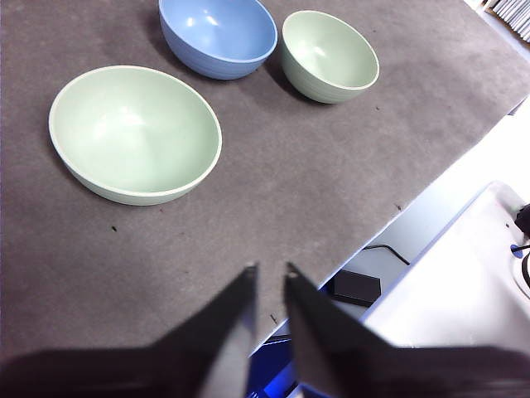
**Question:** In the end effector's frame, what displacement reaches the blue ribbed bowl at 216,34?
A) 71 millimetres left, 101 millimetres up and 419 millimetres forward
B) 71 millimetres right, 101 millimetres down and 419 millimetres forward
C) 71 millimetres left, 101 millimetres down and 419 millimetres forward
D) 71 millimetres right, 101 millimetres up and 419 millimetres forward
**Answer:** A)

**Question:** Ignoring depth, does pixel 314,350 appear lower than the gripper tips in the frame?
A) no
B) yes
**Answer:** B)

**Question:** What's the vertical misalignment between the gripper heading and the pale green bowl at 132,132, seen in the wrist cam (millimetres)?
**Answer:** 4 millimetres up

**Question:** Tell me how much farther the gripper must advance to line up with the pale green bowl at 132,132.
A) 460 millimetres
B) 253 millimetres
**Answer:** B)

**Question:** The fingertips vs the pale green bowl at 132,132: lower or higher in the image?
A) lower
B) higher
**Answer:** A)

